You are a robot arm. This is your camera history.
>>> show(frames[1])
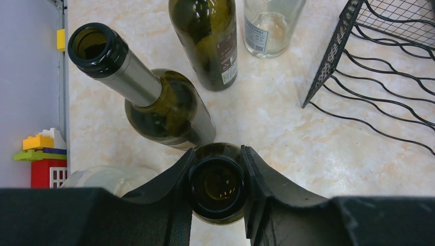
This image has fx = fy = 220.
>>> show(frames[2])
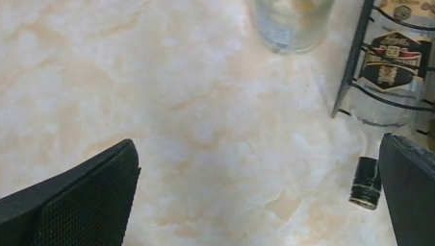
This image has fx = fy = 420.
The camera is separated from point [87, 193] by 108 mm.
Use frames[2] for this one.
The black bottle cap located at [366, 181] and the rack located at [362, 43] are 139 mm apart.
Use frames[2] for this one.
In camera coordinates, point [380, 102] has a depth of 415 mm.
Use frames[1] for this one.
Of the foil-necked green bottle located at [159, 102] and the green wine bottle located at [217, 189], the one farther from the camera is the foil-necked green bottle.
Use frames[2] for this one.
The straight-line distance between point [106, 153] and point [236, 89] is 382 mm.
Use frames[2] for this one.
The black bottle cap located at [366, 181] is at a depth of 404 mm.
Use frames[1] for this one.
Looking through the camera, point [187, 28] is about 236 mm away.
